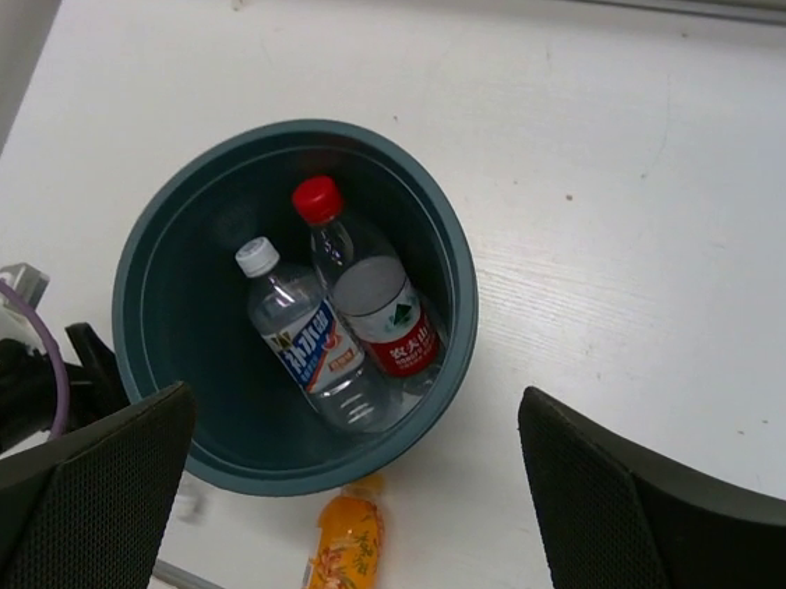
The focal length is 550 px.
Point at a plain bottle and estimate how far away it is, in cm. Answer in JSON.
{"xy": [291, 313], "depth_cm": 42.9}
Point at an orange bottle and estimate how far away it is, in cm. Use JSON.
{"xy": [341, 571], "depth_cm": 46.6}
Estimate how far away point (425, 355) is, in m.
0.469
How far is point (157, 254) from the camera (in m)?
0.366
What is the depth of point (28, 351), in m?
0.447
